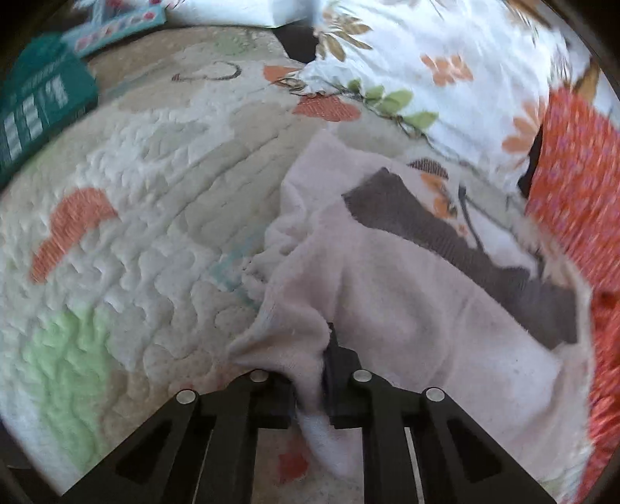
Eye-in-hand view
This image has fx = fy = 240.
1. Does the pale pink garment at x=387, y=302 lie beyond 20 cm of the camera? Return a boolean.
false
2. How far into the scene is the spot at x=398, y=198, counting from the camera? A rough figure will do.
Along the camera's viewing axis, the spot at x=398, y=198 is 18 cm out.
3. how far away is the spot at x=222, y=325 from the camera in this shot
A rough figure will do.
The spot at x=222, y=325 is at a depth of 12 cm.
4. Is the spot at x=362, y=109 located more distant from the camera compared to the spot at x=391, y=337? Return a boolean.
true
